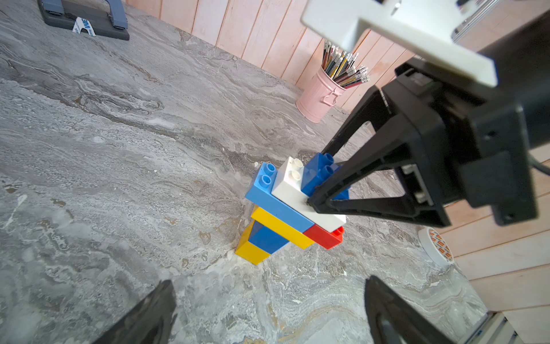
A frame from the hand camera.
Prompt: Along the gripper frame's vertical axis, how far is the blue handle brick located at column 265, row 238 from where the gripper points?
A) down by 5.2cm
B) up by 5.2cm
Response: A)

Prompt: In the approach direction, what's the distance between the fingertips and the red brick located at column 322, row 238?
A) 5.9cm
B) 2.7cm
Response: A)

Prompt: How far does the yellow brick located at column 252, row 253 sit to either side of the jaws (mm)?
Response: Left by 20mm.

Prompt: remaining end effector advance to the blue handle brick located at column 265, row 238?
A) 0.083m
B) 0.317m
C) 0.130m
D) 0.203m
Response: A)

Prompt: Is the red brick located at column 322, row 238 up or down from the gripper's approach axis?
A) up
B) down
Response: B)

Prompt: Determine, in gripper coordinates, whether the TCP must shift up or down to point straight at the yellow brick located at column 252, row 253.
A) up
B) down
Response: B)

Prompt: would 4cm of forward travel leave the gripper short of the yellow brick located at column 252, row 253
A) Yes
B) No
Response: A)

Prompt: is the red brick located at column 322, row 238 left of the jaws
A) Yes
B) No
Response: B)

